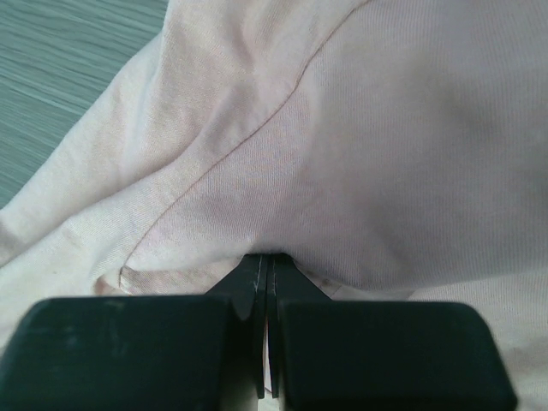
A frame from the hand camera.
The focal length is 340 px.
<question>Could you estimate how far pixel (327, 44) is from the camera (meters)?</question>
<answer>0.119</answer>
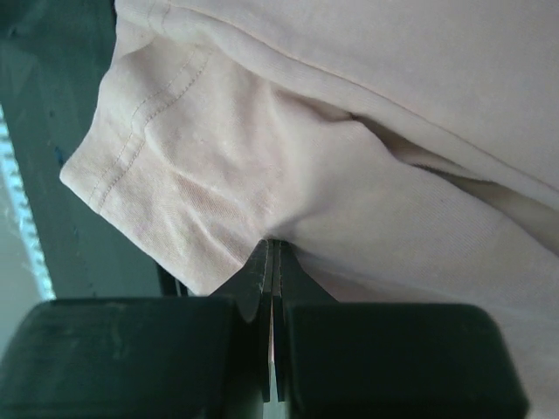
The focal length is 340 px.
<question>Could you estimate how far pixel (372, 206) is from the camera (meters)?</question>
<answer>0.128</answer>
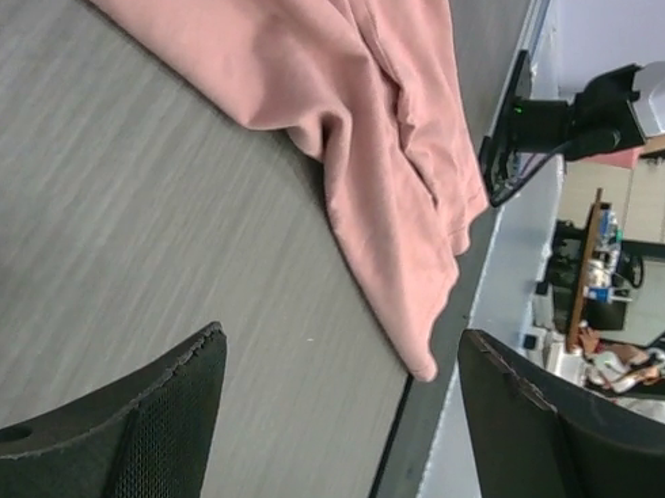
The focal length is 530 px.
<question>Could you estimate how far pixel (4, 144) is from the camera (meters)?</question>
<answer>0.151</answer>
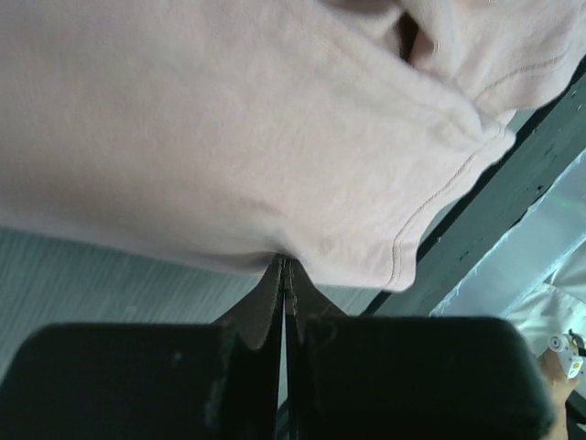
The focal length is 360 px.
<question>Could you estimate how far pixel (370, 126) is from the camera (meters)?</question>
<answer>0.124</answer>
